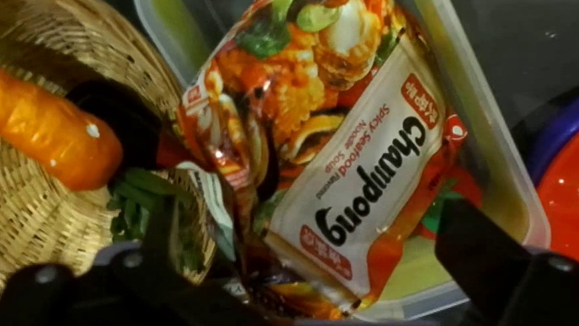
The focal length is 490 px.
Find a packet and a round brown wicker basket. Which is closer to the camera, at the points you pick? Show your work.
Packet: at (322, 125), depth ~ 21.5 cm
Round brown wicker basket: at (20, 18), depth ~ 25.1 cm
Depths: 21.5 < 25.1
Closer: packet
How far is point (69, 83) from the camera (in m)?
0.300
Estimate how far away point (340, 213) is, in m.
0.220
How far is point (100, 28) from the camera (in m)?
0.229
